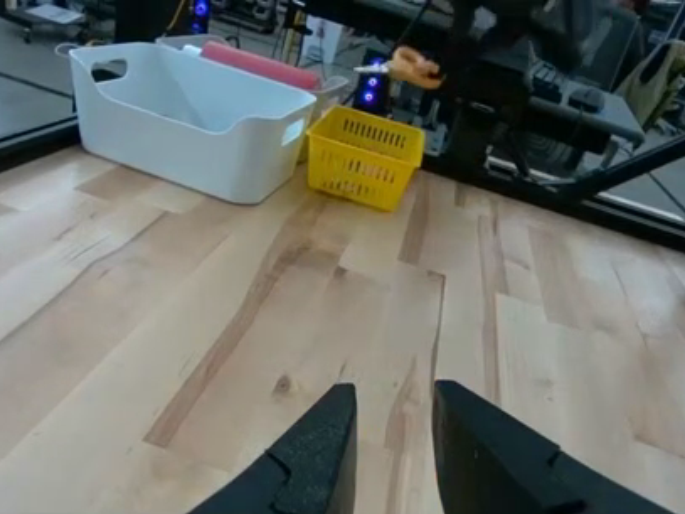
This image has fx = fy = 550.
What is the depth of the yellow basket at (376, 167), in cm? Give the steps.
Physical span ≈ 10.3 cm
Opposite edges: (310, 142), (413, 173)
Span in pixels = √((413 - 310)² + (173 - 142)²) = 108 px
Depth = focal length · physical span / span in pixels = 550 · 10.3 / 108 = 52.5 cm
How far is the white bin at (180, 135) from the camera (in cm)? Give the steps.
Physical span ≈ 20.1 cm
Opposite edges: (75, 84), (297, 156)
Span in pixels = √((297 - 75)² + (156 - 84)²) = 233 px
Depth = focal length · physical span / span in pixels = 550 · 20.1 / 233 = 47.4 cm
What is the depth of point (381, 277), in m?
0.439
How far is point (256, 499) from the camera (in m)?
0.062
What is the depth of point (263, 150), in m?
0.463
